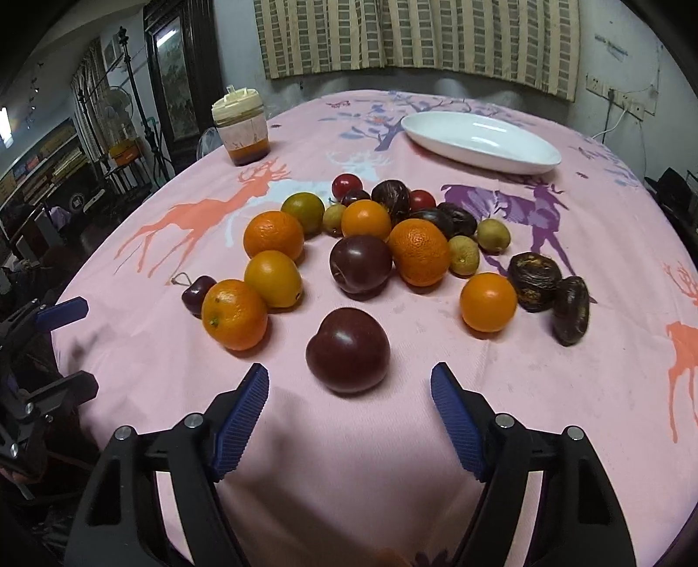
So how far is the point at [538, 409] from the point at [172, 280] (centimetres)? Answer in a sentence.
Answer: The vector from the point at [538, 409] to the point at [172, 280] has a length of 29.2cm.
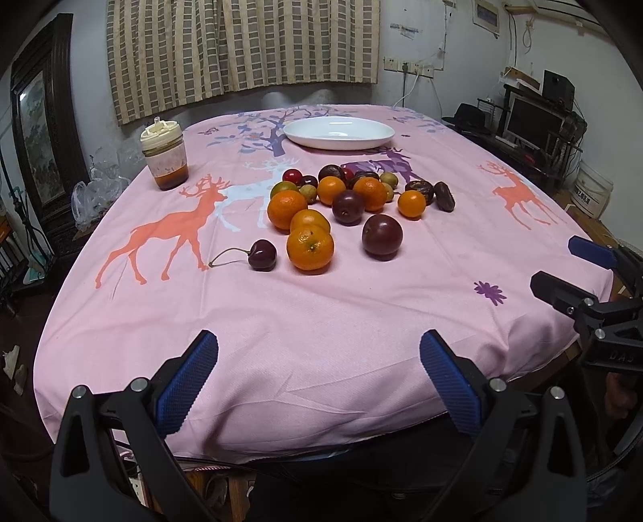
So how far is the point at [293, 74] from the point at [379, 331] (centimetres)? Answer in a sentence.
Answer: The vector from the point at [293, 74] to the point at [379, 331] has a length of 125.1cm.
